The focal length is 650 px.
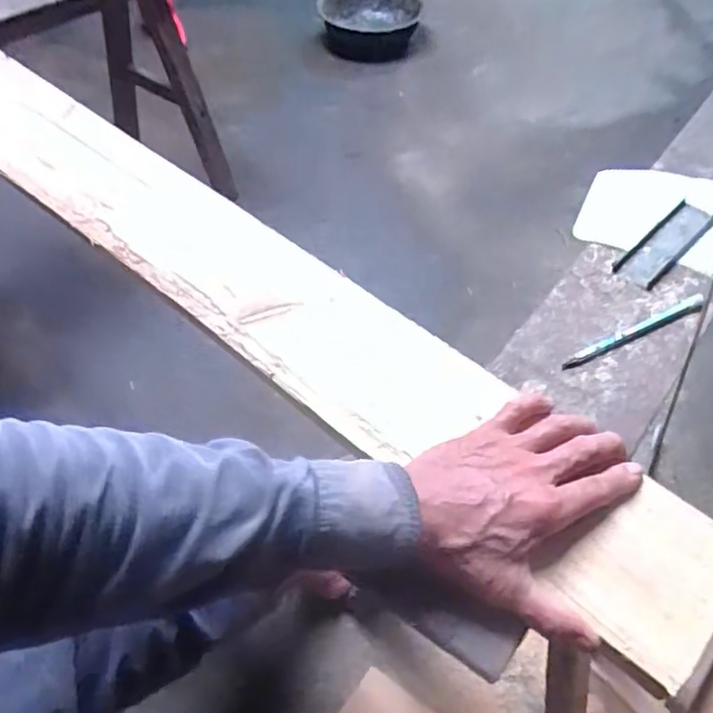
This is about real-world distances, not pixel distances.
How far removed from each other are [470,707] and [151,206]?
70.9 centimetres

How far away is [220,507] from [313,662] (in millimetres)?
589

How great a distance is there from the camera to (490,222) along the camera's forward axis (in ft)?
4.793

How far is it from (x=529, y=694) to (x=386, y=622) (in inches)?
7.78

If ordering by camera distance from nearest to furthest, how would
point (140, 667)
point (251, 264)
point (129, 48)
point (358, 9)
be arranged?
point (140, 667) < point (251, 264) < point (129, 48) < point (358, 9)

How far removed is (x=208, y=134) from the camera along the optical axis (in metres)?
1.407

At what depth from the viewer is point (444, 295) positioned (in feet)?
4.309

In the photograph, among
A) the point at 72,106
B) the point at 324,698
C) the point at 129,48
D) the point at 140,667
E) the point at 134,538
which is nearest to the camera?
the point at 134,538

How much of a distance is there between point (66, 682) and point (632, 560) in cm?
38.3

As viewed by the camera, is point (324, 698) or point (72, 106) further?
point (324, 698)

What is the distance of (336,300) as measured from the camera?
0.547 m

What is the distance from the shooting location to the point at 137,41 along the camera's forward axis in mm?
1323

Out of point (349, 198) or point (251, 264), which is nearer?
point (251, 264)

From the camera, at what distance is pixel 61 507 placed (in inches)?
11.66

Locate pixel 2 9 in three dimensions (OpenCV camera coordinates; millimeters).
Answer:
(-595, -583, 1106)

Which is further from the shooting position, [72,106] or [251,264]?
[72,106]

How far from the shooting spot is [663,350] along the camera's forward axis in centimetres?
54.8

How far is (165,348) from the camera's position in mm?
1245

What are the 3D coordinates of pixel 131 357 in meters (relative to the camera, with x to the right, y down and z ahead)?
(-0.441, 0.002, 1.269)

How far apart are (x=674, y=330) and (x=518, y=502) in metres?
0.272

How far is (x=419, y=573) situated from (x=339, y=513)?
0.228 ft

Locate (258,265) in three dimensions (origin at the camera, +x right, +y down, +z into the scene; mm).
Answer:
(-94, -88, 626)

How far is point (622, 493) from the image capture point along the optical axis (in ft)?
1.408
